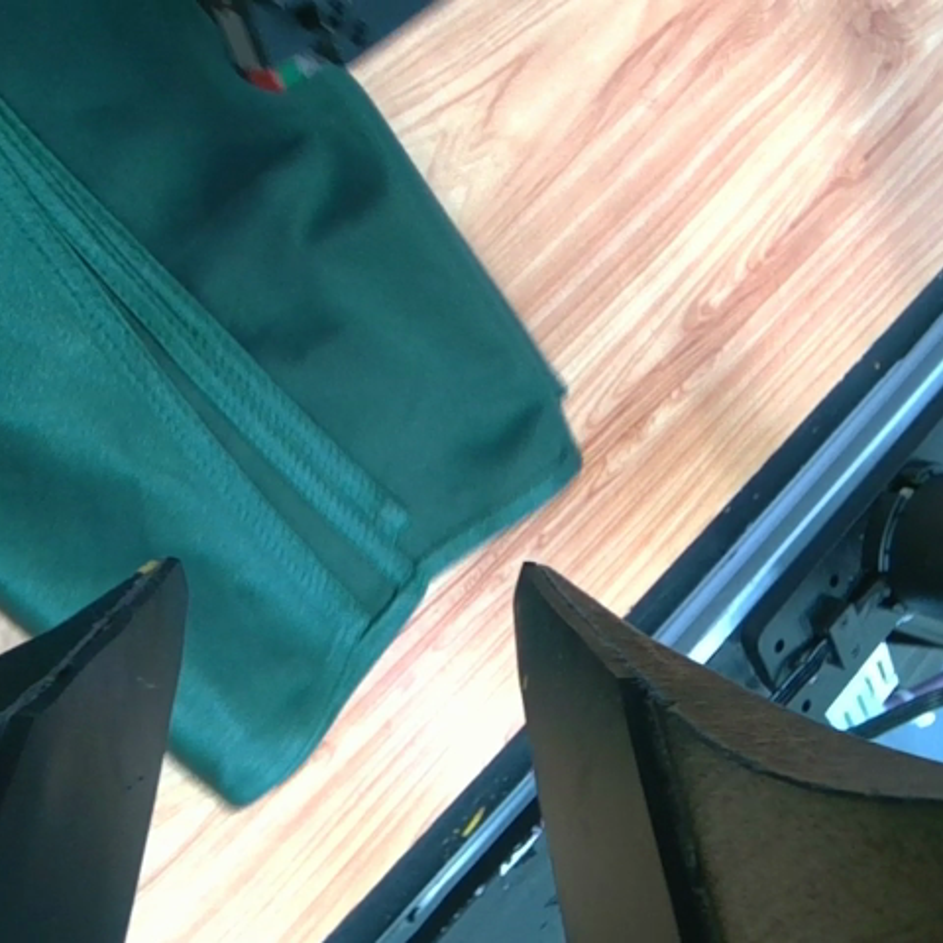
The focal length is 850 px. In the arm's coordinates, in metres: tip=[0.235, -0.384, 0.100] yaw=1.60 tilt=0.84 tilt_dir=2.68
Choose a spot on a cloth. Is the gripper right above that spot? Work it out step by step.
Cloth: at (83, 276)
Going straight down, the gripper lands at: (193, 498)
Offset right in the image: about -0.026 m
Offset up in the image: about 0.058 m
Image right, in the arm's axes = (cos(yaw), sin(yaw)) = (cos(1.60), sin(1.60)) = (-0.029, 1.000)
Image up, in the arm's axes = (-sin(yaw), cos(yaw)) = (-1.000, -0.029)
Move = offset right * image right + offset up * image up = -0.026 * (-0.029, 1.000) + 0.058 * (-1.000, -0.029) = (-0.057, -0.028) m
New position = tip + move = (0.235, -0.384) + (-0.057, -0.028) = (0.178, -0.412) m
Length of the move = sqrt((-0.057)^2 + (-0.028)^2) = 0.064 m
Lined up (within 0.02 m)? 0.064 >= 0.02, so no
